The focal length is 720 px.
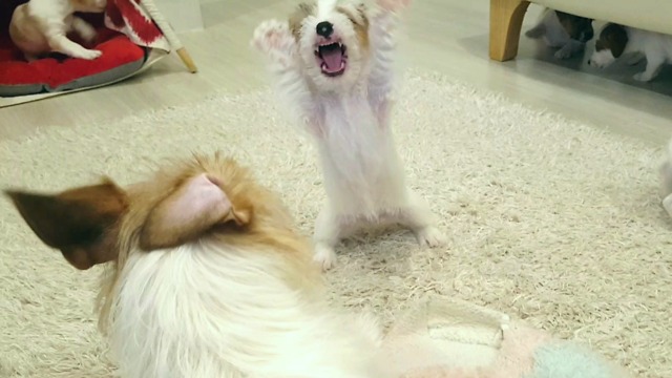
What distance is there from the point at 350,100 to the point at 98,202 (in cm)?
76

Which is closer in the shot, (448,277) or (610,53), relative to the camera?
(448,277)

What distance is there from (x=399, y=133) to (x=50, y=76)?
1384 mm

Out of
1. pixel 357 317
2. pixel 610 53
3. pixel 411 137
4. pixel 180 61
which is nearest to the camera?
pixel 357 317

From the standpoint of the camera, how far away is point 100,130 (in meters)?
2.26

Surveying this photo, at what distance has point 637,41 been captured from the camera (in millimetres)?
2445

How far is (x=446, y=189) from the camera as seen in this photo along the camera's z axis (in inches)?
68.5

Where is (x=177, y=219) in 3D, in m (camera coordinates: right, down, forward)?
(-0.14, 0.03, 0.63)

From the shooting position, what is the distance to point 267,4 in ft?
12.6

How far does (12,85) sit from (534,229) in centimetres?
200

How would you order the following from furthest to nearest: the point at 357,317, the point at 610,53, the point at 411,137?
the point at 610,53 > the point at 411,137 > the point at 357,317

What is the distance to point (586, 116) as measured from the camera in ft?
7.06

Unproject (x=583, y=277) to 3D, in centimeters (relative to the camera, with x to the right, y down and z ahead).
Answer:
(47, 17, 137)

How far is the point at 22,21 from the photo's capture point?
272 cm

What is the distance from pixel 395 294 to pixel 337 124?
34 cm

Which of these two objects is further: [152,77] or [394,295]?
[152,77]

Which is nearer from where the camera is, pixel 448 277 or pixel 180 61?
pixel 448 277

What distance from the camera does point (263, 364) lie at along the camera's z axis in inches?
25.7

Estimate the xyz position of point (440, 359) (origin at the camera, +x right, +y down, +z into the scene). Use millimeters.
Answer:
(175, 285, 1198)

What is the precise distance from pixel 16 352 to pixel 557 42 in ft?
7.42

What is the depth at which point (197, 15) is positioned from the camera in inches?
136

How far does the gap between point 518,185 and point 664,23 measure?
0.81 meters

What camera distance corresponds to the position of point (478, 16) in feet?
11.0
